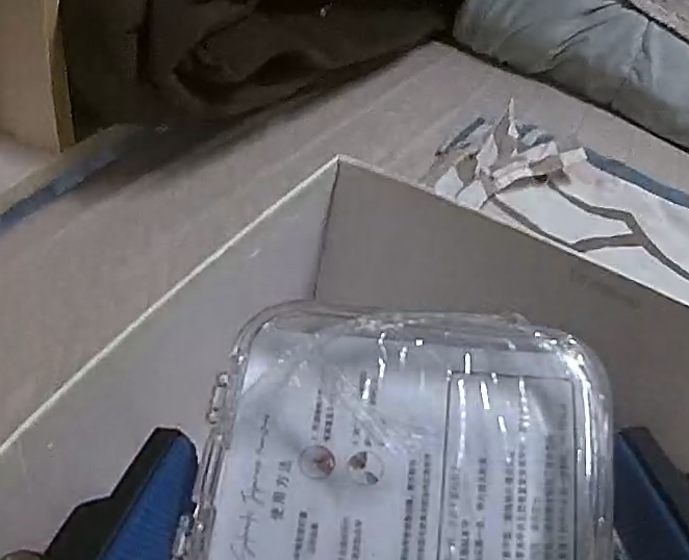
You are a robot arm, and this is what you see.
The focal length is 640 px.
From the point at (252,371), how far is the white storage box @ (484,243), in cm? A rough figure will do. Number only. -> 16
What's the depth of the point at (137,172) in this frame, in cm? A rough figure will do. Number only. -> 49
From where this photo was taken, how far away is the white storage box @ (484,243), in cm? A rough figure will do. Number only. -> 26
How far into the scene is the point at (178,319), counting from the camera, in cm? A rough figure will do. Number only. -> 20
Is the point at (194,335) in excess of 30 cm from the lens? True or false? -> False.
